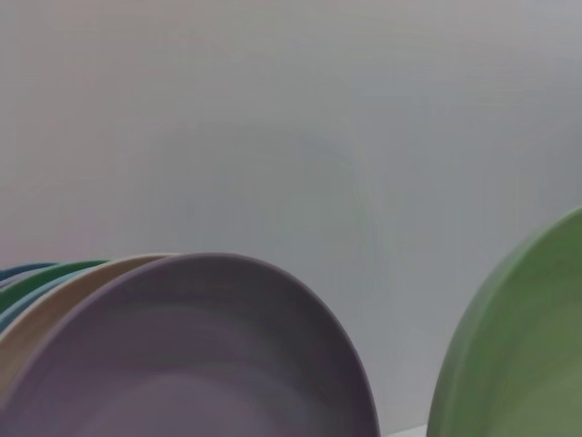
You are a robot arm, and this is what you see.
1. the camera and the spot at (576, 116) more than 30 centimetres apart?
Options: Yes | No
Yes
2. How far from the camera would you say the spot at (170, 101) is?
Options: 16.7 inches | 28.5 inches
16.7 inches
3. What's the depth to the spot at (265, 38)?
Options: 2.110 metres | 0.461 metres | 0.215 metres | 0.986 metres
0.461 metres
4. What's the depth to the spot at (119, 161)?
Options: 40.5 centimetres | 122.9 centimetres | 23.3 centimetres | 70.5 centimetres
40.5 centimetres
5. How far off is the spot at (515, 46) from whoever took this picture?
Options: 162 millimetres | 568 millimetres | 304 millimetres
568 millimetres
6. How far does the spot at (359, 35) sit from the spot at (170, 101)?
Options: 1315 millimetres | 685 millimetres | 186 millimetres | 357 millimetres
186 millimetres
